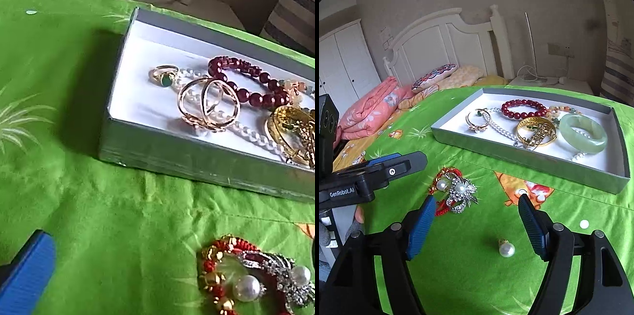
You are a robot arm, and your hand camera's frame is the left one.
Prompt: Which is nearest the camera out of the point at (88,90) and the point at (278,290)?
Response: the point at (278,290)

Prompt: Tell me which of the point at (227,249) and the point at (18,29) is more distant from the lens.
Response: the point at (18,29)

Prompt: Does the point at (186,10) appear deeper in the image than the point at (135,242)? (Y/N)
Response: Y

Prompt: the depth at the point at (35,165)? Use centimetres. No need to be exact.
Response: roughly 17 centimeters

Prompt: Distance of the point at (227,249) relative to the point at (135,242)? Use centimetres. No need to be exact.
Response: roughly 5 centimeters

